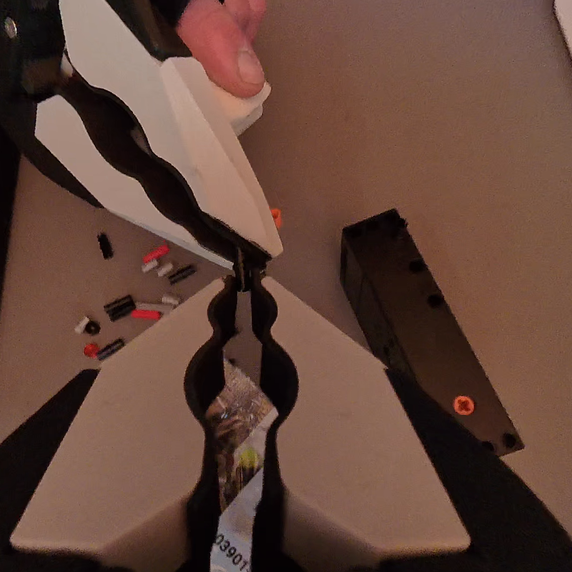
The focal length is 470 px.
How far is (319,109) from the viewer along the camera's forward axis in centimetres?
30.5

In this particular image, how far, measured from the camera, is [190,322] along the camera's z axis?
10.7cm

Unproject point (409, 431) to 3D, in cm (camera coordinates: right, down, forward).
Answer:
(2.1, 2.5, 8.2)

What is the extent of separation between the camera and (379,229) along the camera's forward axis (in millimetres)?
207

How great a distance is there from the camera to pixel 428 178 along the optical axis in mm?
278

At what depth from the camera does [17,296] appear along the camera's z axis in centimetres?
27.3

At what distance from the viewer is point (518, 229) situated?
0.26 m

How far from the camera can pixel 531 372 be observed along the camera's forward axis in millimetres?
232

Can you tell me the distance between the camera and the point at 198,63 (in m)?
0.15

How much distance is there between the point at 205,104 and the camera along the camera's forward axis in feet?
0.47

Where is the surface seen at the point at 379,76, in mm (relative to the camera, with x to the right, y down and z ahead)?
(55, -127, 310)

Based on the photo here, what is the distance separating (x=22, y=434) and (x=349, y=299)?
186 millimetres

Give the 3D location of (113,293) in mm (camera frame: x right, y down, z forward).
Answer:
(-101, 5, 268)
